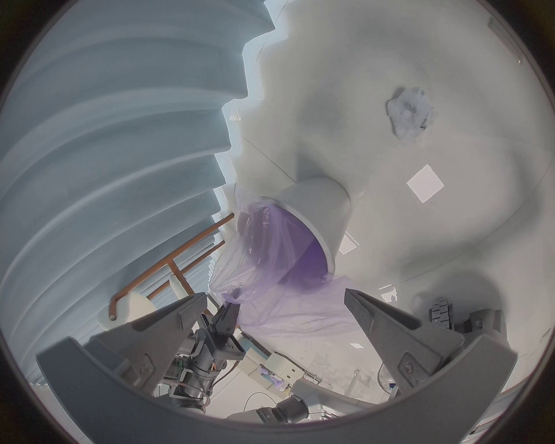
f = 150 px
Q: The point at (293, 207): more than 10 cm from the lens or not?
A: yes
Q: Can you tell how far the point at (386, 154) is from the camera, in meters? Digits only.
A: 0.275
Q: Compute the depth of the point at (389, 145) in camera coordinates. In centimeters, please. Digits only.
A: 26.1
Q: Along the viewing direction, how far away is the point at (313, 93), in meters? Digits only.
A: 0.298
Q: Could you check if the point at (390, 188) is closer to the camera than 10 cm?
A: no
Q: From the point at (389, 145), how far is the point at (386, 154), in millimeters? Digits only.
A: 22
